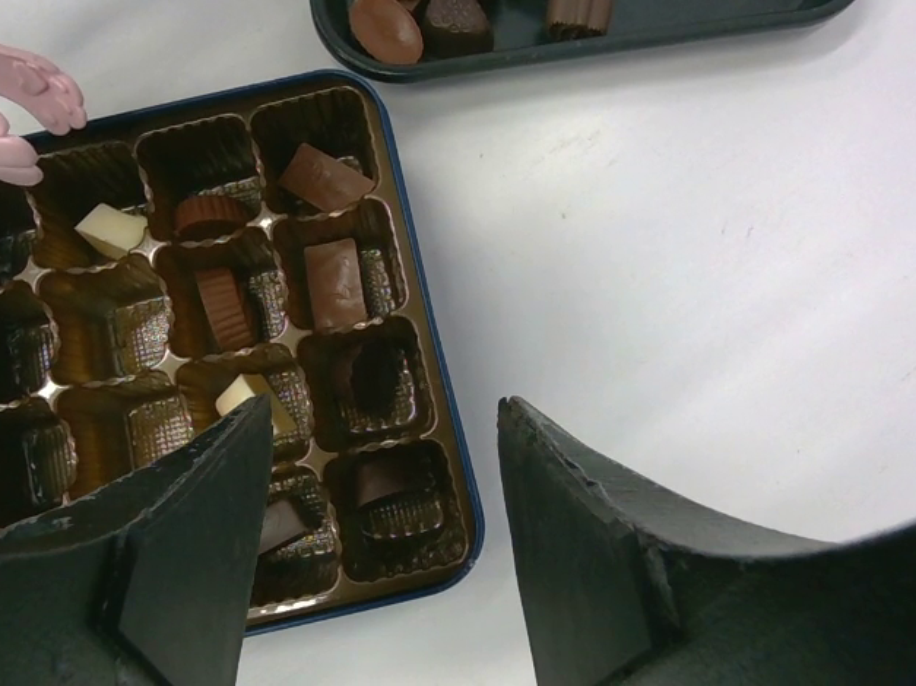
Question: Which way should I slide the crop box to centre the dark tray at (665, 13), left or right?
Answer: right

Question: Is the part of the dark tray at (665, 13) lost if only the left half of the frame is kept?
Answer: yes

